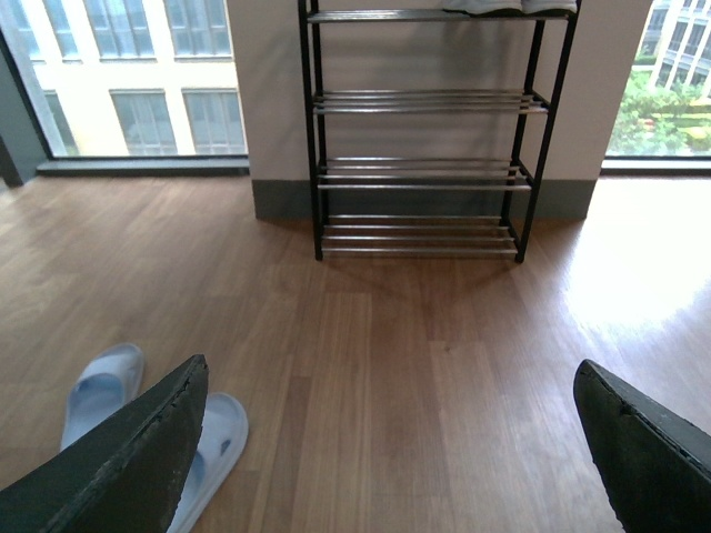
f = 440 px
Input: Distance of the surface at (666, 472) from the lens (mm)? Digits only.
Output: 73
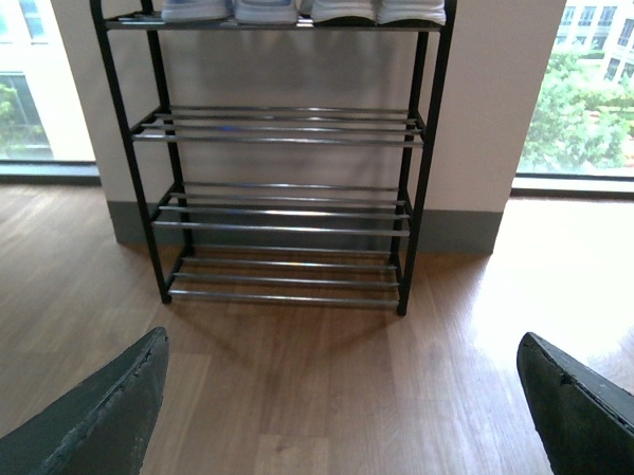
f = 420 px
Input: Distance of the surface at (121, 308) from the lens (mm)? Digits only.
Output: 861
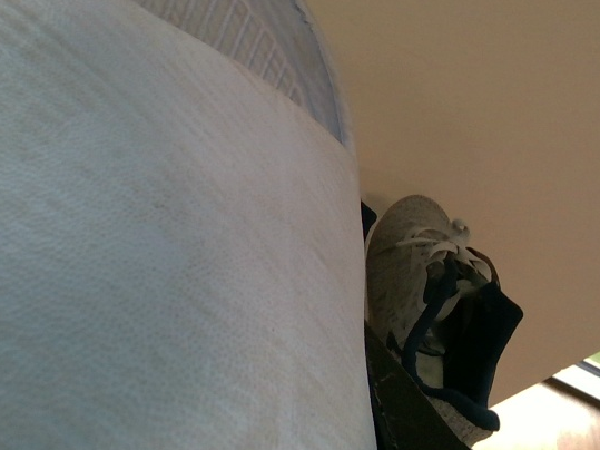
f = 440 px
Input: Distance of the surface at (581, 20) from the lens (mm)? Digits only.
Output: 301
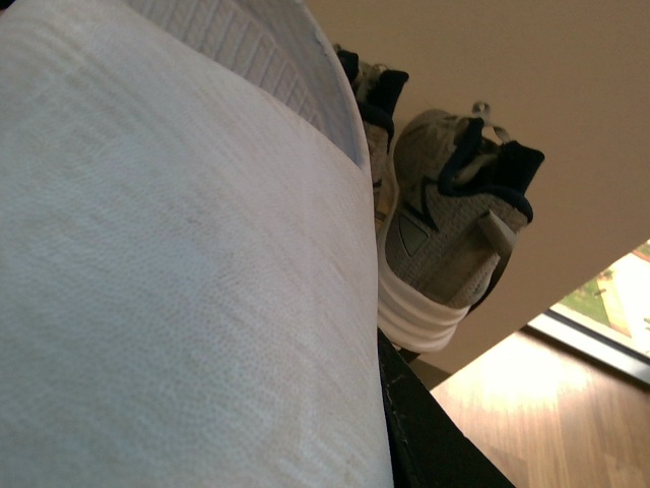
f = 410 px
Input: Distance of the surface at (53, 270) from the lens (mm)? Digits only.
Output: 61
